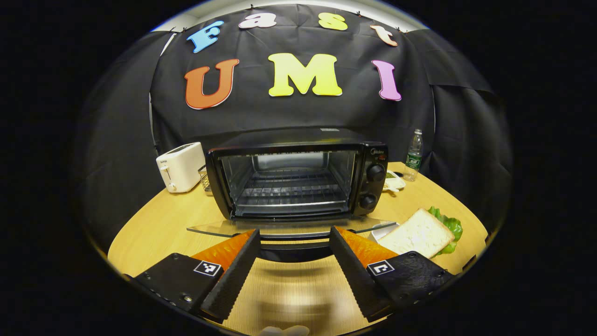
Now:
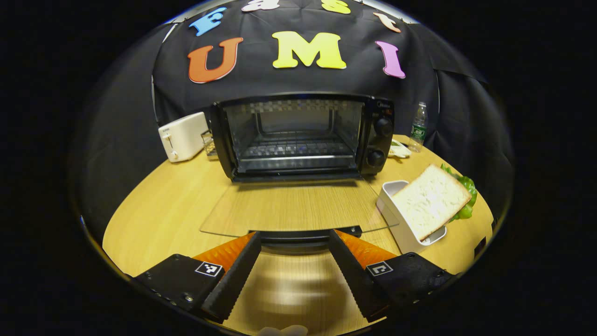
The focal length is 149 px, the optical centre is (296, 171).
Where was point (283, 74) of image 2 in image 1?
[279, 103]
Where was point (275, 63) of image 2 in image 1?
[271, 91]
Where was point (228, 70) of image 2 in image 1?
[225, 97]
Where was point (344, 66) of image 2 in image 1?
[340, 93]
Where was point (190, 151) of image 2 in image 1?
[188, 183]
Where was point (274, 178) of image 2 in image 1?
[270, 220]
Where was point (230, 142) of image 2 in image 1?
[227, 189]
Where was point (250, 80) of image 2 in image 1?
[246, 109]
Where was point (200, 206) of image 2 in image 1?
[202, 244]
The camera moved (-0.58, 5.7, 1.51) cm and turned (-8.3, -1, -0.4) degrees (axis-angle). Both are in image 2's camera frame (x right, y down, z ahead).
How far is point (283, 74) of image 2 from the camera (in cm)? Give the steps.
In image 1: (279, 103)
Lens distortion: too large to triangulate
Estimated depth ~ 48.0 cm
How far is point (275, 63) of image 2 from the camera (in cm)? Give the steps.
In image 1: (271, 91)
Lens distortion: too large to triangulate
Estimated depth ~ 45.2 cm
